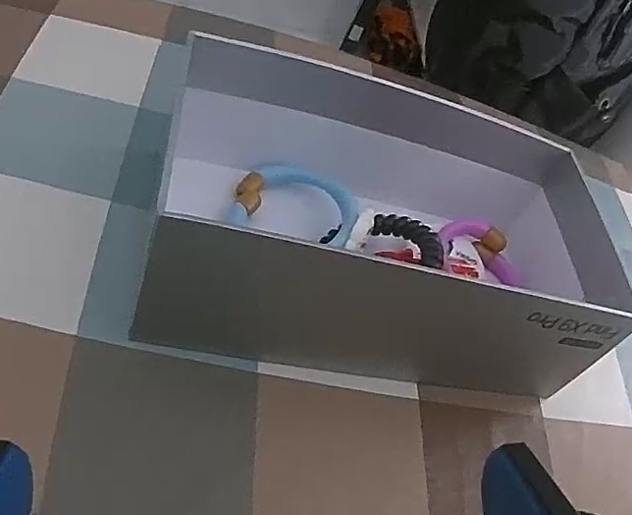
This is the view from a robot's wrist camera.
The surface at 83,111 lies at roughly 25 centimetres from the camera.
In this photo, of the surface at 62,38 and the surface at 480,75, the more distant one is the surface at 480,75.
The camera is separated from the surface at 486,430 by 23 centimetres.
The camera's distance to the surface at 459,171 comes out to 27 centimetres.
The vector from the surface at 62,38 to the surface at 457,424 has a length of 26 centimetres.
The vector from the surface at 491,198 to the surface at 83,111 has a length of 19 centimetres.
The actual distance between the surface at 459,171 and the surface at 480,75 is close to 36 centimetres.
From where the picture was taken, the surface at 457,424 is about 22 centimetres away.
